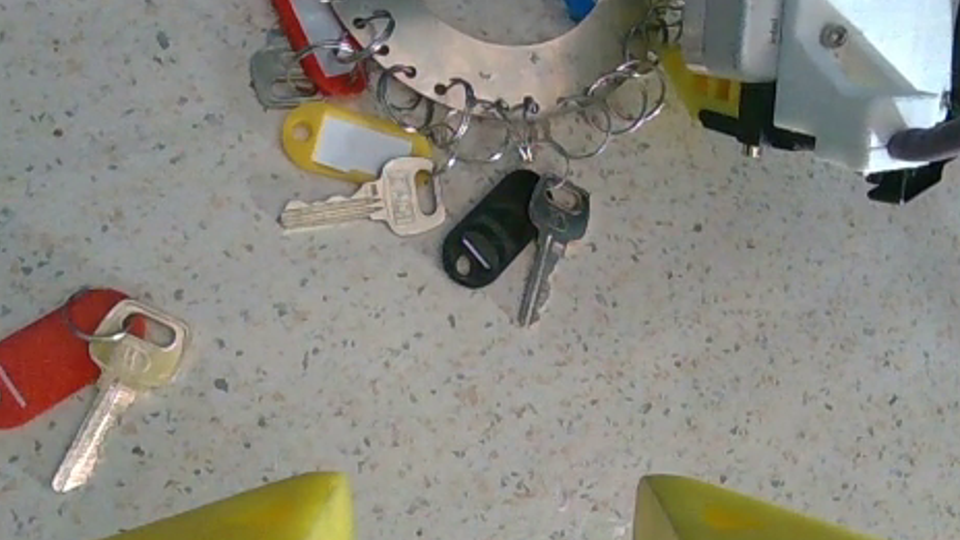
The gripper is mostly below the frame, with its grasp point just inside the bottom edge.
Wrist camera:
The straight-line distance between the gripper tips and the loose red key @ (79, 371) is seventeen centimetres.
